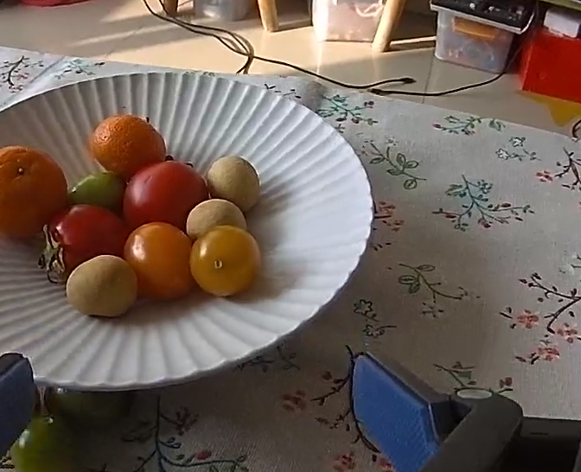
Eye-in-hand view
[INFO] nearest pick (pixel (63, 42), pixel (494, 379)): pixel (494, 379)
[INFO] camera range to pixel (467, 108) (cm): 106.2
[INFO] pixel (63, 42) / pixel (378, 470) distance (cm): 116.7
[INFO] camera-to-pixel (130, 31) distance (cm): 121.9
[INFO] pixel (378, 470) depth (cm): 22.5
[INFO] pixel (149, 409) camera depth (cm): 23.9
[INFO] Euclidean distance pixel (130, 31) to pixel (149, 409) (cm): 112.2
